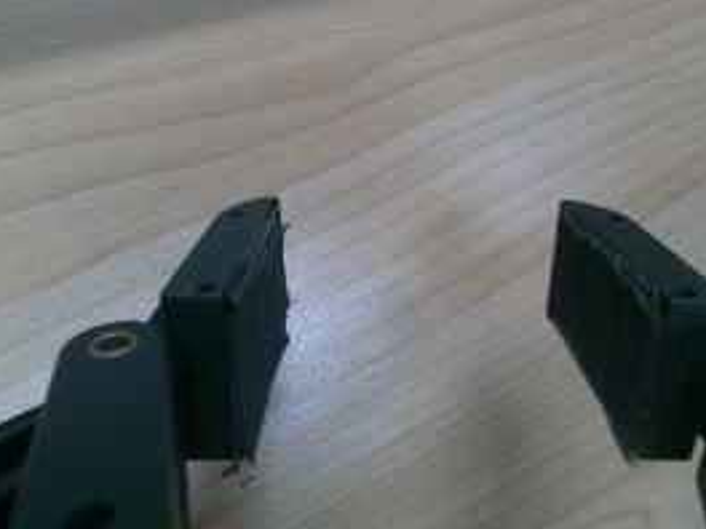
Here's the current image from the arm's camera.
I need to know: is pixel (472, 161) over 90 millimeters from the camera? (Y/N)
Y
Is it the case that pixel (242, 156) lies farther from the camera than pixel (653, 183)? (Y/N)
N
What's the spatial distance between pixel (472, 161) and pixel (242, 156)?
59 millimeters
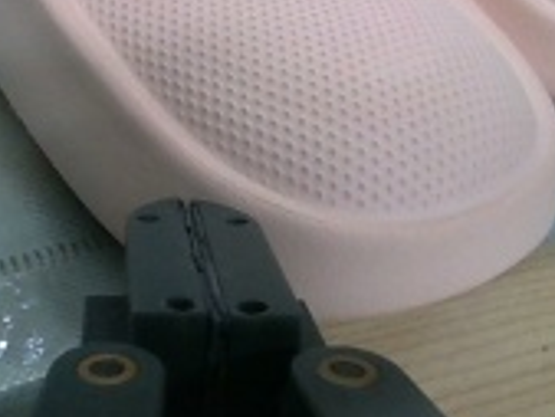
I need to know: is pixel (146, 182) over 170 millimeters from the camera? (Y/N)
N
Is it the case that pixel (159, 257) lies farther from the camera than pixel (34, 300)? (Y/N)
N
What's the spatial distance between pixel (34, 300) and pixel (474, 310)?
85 millimeters
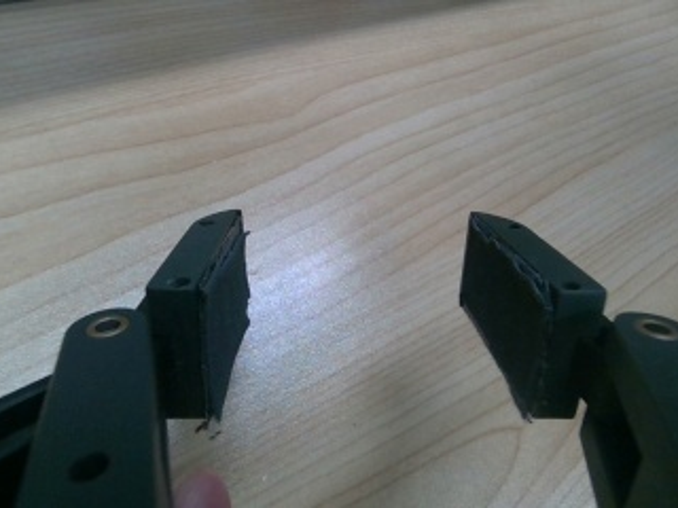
I need to know: is pixel (393, 333) over 250 millimeters from the camera? (Y/N)
N
Is it the case that pixel (490, 458) lies farther from the camera than pixel (524, 307)? (Y/N)
Y
What's the spatial distance between pixel (524, 307) and pixel (636, 318)?
17 millimeters
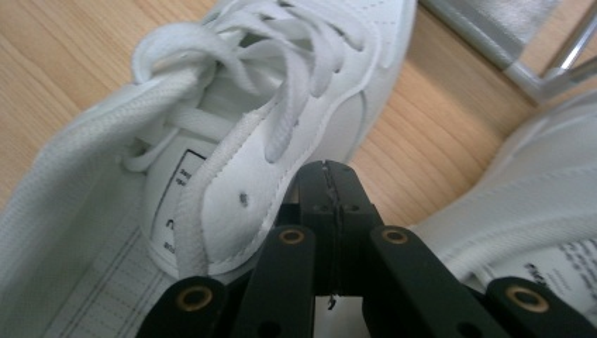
I need to know: is pixel (407, 193) over 82 millimeters from the camera? (Y/N)
Y
Is it the case that pixel (572, 49) lies farther from the camera than pixel (537, 114)? (Y/N)
Y
What's the spatial distance between pixel (454, 49) and pixel (569, 64)?
84 millimeters
